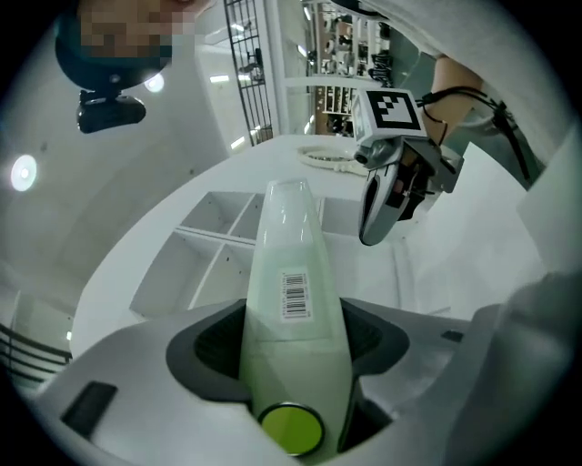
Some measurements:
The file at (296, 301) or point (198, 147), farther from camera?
point (198, 147)
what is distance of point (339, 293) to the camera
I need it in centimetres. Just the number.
55
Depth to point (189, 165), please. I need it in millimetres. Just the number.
3752
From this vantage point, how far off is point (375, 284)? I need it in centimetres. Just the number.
56
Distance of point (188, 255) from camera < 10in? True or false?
False
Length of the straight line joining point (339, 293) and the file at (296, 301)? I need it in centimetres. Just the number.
56
